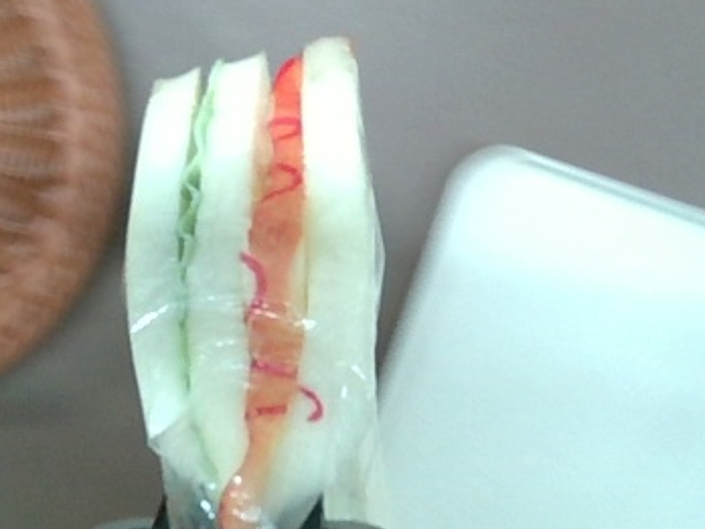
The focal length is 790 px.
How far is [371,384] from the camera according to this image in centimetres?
13.9

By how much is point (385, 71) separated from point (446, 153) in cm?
5.8

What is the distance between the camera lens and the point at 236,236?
5.77 inches

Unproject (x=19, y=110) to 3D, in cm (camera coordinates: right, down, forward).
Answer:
(-17.3, -8.0, 39.6)

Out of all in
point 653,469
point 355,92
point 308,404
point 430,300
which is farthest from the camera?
point 653,469

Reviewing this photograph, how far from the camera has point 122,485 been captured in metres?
0.471

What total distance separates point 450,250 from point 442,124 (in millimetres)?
72

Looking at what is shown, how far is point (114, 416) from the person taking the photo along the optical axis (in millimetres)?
459

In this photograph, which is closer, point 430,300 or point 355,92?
point 355,92

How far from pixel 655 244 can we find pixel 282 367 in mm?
391

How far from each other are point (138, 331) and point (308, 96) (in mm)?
61

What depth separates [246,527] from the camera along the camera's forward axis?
4.86 inches

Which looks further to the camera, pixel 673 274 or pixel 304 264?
pixel 673 274

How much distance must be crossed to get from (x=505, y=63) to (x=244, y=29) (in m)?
0.147

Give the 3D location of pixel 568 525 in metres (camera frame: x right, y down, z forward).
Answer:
(0.136, 0.166, 0.513)

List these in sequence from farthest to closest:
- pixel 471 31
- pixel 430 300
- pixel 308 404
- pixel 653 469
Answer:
pixel 653 469, pixel 430 300, pixel 471 31, pixel 308 404

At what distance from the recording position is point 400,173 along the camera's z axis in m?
0.448

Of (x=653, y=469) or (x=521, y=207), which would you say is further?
(x=653, y=469)

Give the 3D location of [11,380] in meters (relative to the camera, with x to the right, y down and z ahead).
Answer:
(-0.197, 0.067, 0.446)

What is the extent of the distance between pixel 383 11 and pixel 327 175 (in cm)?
29.9

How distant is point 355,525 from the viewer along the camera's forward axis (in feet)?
0.429

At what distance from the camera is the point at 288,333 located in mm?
138

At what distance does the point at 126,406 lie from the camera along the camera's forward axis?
45.9 cm
